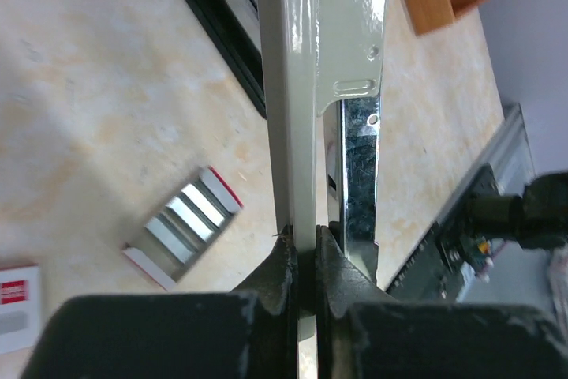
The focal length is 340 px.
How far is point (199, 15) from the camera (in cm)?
23.1
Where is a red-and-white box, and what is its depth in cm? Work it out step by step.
Pixel: (5, 286)
Endpoints: (5, 265), (5, 352)
Apparent span = 352 - 265 = 87 px
Actual span ≈ 4.0 cm
Depth = focal length × actual span / apparent span = 340 × 4.0 / 87 = 15.6 cm
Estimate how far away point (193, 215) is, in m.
0.22
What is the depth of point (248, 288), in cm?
8.2
